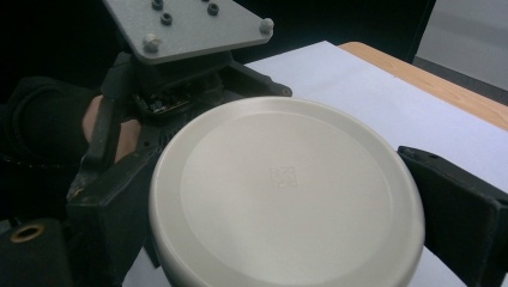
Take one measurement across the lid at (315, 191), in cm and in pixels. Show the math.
True span: about 7.6 cm
Edges: (151, 191), (416, 191)
Apparent span = 416 - 151 = 265 px
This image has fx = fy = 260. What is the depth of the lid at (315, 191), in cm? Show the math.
Depth = focal length * true span / apparent span = 260 * 7.6 / 265 = 7.5 cm
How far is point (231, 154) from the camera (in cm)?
8.4
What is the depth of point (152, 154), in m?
0.084
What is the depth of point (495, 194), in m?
0.062
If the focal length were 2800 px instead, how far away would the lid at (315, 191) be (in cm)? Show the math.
Depth = focal length * true span / apparent span = 2800 * 7.6 / 265 = 80.3 cm
